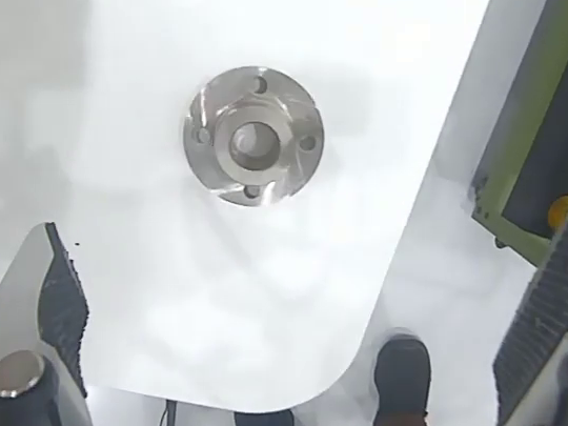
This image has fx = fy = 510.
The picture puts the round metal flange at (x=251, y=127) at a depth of 7.8 in.
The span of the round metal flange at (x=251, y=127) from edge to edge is 2.2 in.
